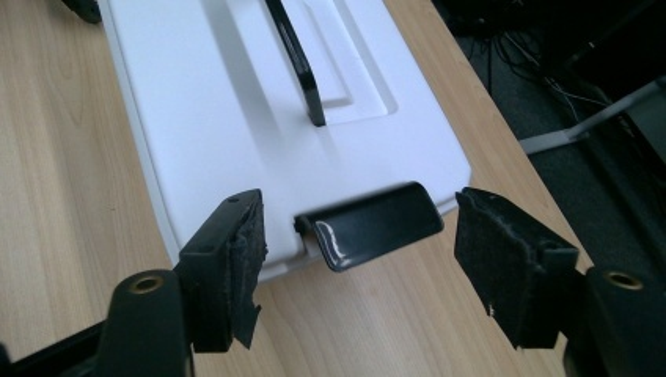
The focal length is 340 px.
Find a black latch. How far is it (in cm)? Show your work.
Pixel: (369, 228)
Opposite edges: (307, 248), (432, 202)
Apparent span = sqrt((432 - 307)^2 + (248 - 202)^2) = 133 px
Actual span: about 6.7 cm
Distance from the camera = focal length * actual span / apparent span = 340 * 6.7 / 133 = 17.1 cm
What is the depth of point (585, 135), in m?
1.43
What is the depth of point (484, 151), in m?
0.42
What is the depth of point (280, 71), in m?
0.19
